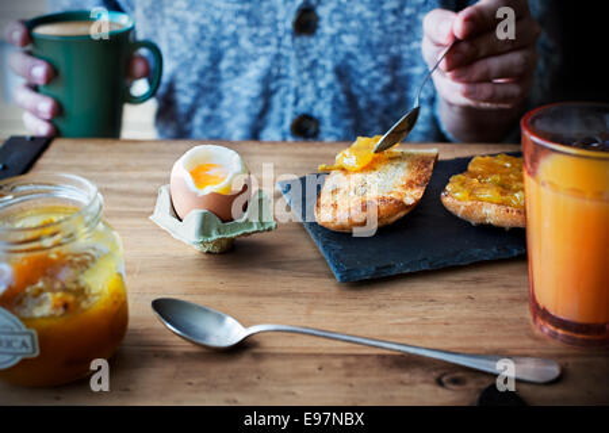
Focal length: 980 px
In the real world, the longest dimension of the cardboard egg holder at 211,225 is about 2.6 inches.
A gripper closing on the green ceramic mug at 91,69 needs an opening of about 3.4 inches.
The spoon bowl at 199,324 has a depth from the camera of 19.3 inches.
In this image, the depth of the green ceramic mug at 91,69 is roughly 26.3 inches.
